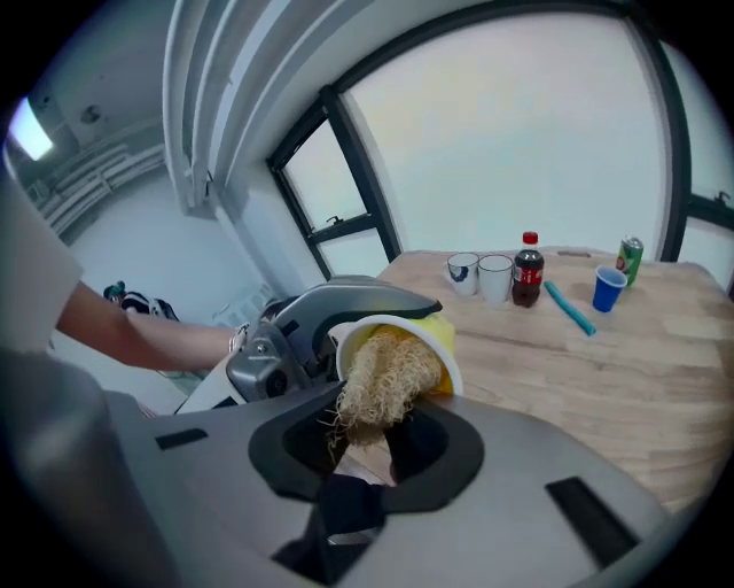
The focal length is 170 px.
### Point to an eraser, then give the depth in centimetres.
eraser not found

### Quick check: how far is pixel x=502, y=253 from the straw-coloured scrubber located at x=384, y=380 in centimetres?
66.0 centimetres

